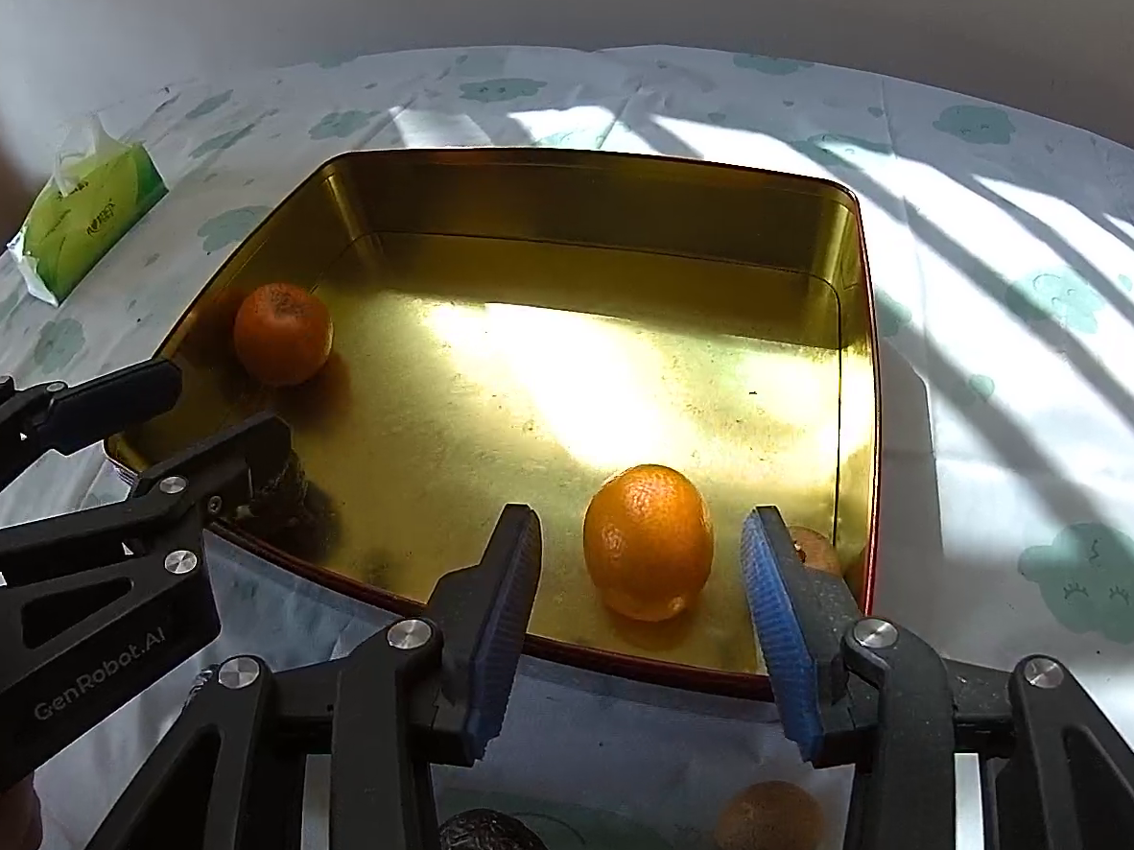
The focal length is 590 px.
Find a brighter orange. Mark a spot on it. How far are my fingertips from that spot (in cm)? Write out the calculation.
Where the fingertips would meet: pixel (644, 533), depth ≈ 12.9 cm
Brighter orange: pixel (648, 541), depth ≈ 13.7 cm
Forward = object depth − fingertip depth = 13.7 − 12.9 = 0.8 cm
Right of the fingertips ≈ 0.1 cm
Down from the fingertips ≈ 0.4 cm
Total distance = √(forward² + right² + down²) = √(0.8² + 0.1² + 0.4²) = 0.9 cm
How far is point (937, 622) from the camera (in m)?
0.15
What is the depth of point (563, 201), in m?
0.24
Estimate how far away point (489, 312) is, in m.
0.23
